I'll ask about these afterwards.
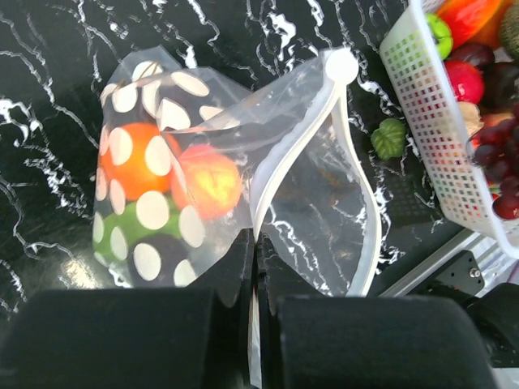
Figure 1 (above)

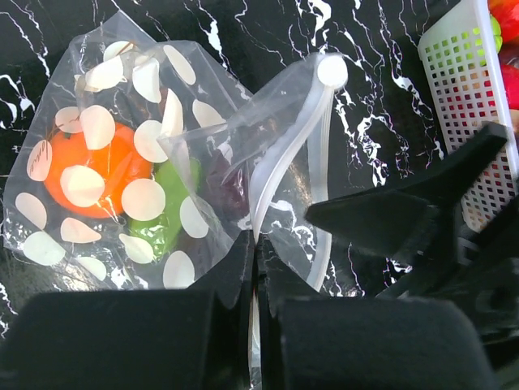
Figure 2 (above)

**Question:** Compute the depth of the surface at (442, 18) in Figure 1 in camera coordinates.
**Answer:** Estimated at 39.8 cm.

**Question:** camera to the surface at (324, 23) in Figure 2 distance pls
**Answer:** That's 34.5 cm.

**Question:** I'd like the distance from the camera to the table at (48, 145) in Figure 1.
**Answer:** Depth: 31.7 cm.

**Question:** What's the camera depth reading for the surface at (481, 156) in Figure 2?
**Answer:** 15.8 cm from the camera.

